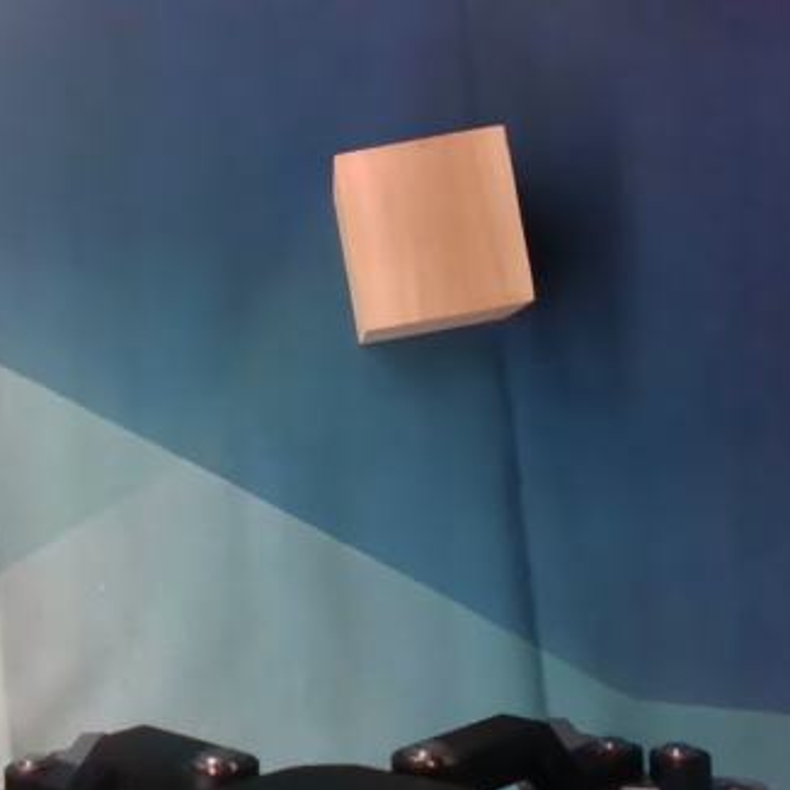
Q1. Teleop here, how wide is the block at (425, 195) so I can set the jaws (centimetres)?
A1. Side to side, the width of the block at (425, 195) is about 6.0 centimetres.

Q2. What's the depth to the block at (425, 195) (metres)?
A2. The block at (425, 195) lies at roughly 0.373 metres from the camera.

